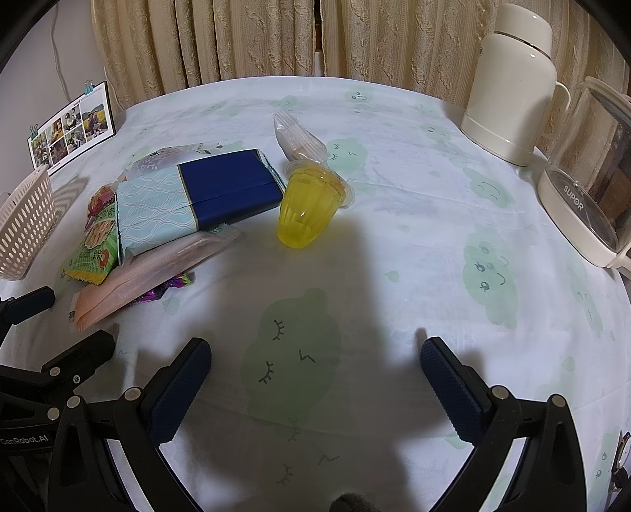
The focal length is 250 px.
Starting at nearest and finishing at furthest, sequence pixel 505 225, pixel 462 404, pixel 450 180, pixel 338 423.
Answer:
pixel 462 404 < pixel 338 423 < pixel 505 225 < pixel 450 180

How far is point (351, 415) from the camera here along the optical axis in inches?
3.51

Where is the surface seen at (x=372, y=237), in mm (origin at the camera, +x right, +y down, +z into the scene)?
(36, -12, 152)

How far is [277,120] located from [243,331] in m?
0.116

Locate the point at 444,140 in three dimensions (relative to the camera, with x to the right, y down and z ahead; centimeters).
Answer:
(16.3, -15.0, 26.0)

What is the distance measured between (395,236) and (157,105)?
563 mm

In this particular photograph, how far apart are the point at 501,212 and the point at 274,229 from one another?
7.65 inches

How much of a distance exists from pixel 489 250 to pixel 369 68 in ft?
2.479

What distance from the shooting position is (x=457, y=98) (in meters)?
0.639

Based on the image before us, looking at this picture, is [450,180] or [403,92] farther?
[403,92]

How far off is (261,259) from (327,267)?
1.52 inches

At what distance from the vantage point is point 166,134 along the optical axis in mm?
291

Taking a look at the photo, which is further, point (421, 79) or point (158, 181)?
point (421, 79)

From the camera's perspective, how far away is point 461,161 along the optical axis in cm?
22.8

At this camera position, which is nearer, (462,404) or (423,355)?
(462,404)

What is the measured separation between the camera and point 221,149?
0.773 feet

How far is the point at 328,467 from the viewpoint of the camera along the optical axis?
0.074 m

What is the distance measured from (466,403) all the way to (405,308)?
65 millimetres

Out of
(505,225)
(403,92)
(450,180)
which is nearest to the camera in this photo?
(505,225)

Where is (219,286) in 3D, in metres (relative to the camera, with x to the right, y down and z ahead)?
(-0.054, 0.017, 0.130)

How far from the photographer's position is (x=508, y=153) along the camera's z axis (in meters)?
0.240

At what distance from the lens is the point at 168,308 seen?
121mm

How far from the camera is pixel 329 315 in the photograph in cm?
12.0
